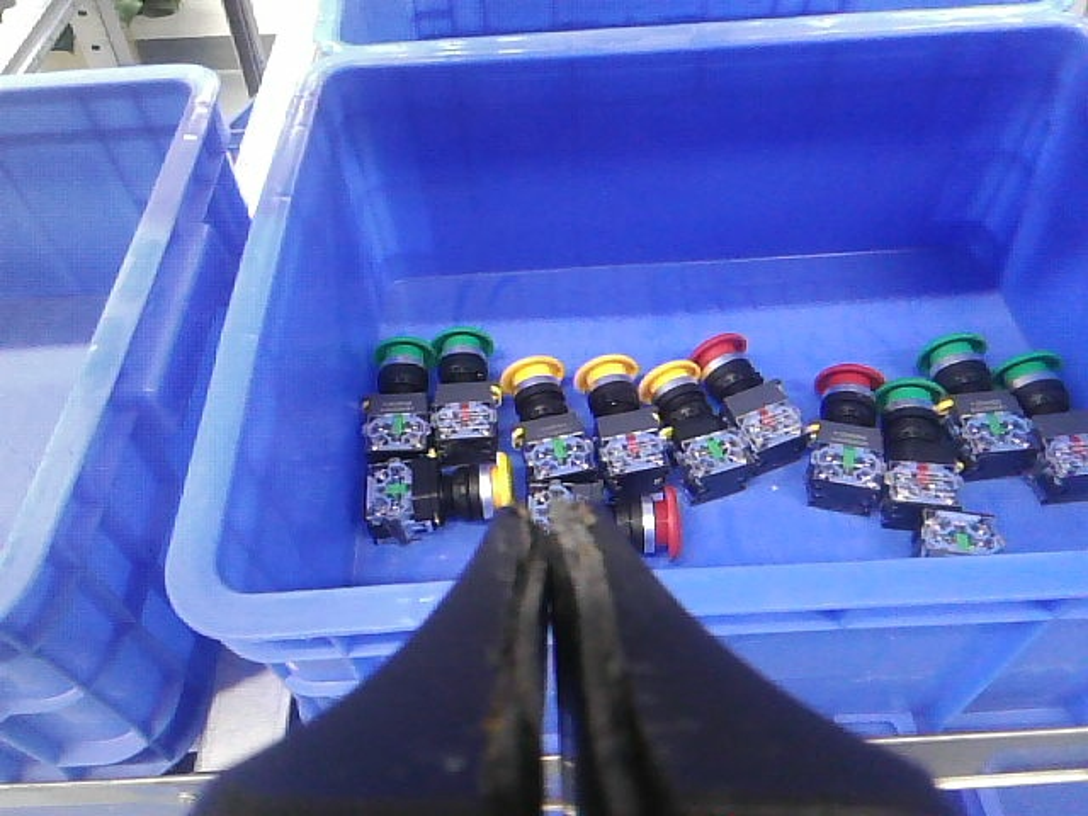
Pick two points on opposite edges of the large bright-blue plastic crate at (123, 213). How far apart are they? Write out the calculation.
Actual span ≈ 35.0 cm
Edge pixels: (124, 70), (124, 774)
Span in the image = 774 − 70 = 704 px
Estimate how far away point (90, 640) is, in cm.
30.9
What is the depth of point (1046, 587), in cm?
24.7
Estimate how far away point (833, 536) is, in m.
0.433
